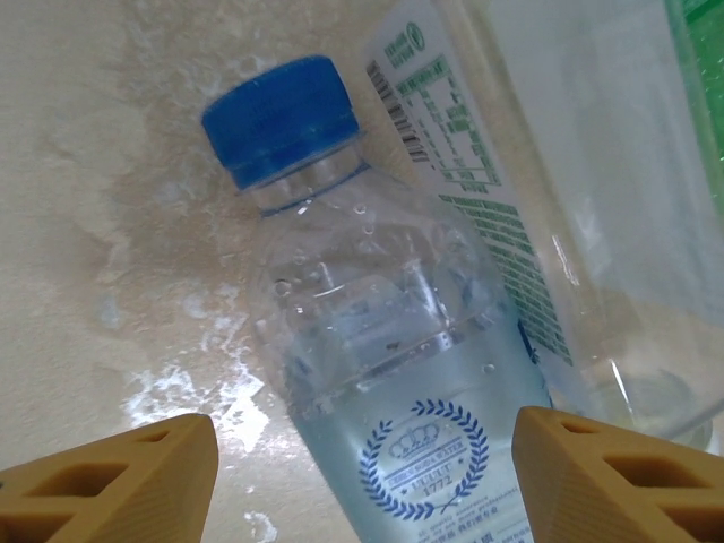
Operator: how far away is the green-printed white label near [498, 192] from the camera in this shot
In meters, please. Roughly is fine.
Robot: 0.08 meters
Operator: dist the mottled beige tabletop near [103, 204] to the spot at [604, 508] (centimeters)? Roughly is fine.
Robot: 13 centimeters
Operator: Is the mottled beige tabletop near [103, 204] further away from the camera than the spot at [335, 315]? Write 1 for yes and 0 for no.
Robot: 1
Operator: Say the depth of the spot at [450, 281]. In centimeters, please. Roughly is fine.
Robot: 9 centimeters
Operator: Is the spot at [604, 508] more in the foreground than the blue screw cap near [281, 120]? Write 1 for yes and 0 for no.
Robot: 1
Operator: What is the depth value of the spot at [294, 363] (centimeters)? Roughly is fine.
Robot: 9 centimeters
